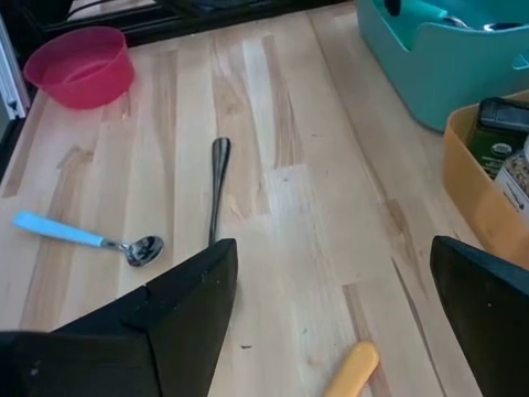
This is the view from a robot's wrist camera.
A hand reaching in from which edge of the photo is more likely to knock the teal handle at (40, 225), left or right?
Left
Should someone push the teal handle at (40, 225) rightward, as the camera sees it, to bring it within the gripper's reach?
Yes
